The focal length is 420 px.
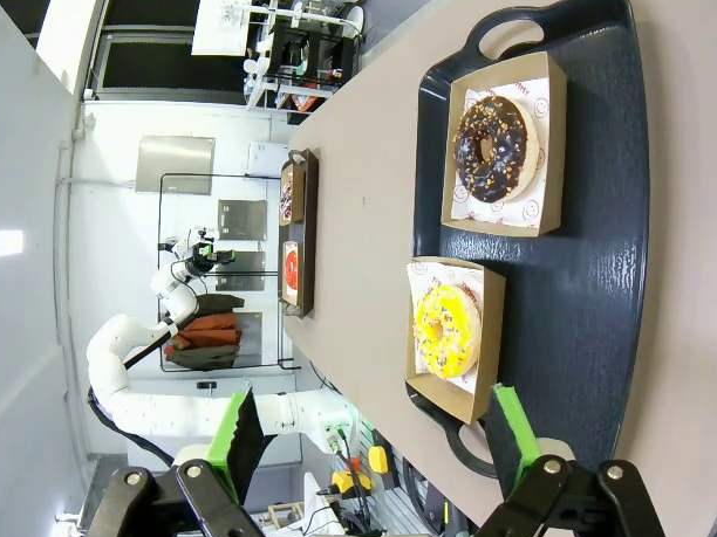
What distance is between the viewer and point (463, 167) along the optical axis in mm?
374

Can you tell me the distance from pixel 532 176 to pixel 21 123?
11.821ft

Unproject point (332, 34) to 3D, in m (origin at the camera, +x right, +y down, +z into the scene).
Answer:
(-0.228, -2.000, 3.250)

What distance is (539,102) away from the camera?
0.302m

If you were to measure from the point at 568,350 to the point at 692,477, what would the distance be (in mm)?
142

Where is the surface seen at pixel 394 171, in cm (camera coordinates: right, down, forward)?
(5.0, -13.7, 58.9)

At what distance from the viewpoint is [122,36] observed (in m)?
3.842

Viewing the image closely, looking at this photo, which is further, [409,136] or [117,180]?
[117,180]

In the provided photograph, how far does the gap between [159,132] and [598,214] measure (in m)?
4.615

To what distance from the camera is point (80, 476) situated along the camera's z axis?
10.737 feet

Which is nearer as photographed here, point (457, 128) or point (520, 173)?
point (520, 173)

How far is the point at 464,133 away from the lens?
1.203ft

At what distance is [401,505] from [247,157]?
4.155 meters

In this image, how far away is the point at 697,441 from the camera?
0.190 metres

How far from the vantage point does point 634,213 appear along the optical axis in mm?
245

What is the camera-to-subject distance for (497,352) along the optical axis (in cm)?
36.9

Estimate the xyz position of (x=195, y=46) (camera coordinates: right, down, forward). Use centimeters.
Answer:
(-124.2, -170.0, 276.9)

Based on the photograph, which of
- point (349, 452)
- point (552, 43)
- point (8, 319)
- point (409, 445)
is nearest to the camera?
point (552, 43)

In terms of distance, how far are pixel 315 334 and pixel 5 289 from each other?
280.8 cm

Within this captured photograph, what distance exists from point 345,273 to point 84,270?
4.116 m

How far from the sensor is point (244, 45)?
2885mm

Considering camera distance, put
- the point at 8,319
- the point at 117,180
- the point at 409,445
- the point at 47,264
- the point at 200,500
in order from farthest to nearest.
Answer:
the point at 117,180, the point at 47,264, the point at 8,319, the point at 409,445, the point at 200,500

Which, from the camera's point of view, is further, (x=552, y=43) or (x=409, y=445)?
(x=409, y=445)
